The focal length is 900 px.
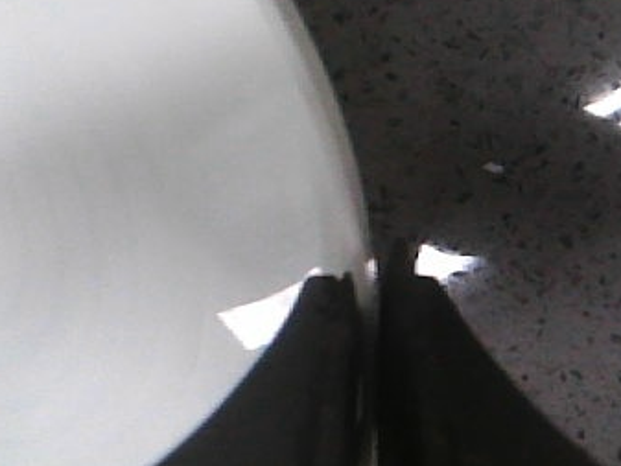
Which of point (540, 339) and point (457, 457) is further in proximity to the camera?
point (540, 339)

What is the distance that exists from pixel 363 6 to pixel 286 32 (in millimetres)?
15

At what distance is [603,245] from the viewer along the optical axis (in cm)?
16.8

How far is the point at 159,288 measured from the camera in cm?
16.0

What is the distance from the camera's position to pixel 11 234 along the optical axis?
16.5cm

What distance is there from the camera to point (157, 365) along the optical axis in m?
0.165

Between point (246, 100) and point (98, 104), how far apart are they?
1.01 inches

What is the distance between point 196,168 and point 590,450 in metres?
0.095

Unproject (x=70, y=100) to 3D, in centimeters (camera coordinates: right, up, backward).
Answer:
(-4.0, 2.2, -15.4)

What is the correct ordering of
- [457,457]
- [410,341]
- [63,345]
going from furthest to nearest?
1. [63,345]
2. [410,341]
3. [457,457]

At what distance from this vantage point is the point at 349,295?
0.116m

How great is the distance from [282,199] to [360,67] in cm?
3.5

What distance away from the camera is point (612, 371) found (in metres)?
0.174

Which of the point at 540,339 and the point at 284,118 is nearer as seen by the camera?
the point at 284,118

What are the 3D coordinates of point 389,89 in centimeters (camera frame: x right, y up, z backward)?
(1.5, 2.7, -16.8)

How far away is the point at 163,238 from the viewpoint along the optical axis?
0.515 feet

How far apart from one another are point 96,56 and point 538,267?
0.292 feet

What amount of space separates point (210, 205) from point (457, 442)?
81mm

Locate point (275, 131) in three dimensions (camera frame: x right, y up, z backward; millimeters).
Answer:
(-6, 16, -146)

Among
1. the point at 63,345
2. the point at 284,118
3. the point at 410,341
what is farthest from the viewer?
the point at 63,345

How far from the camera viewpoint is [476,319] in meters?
0.177

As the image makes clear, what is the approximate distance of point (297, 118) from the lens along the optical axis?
14.6 centimetres
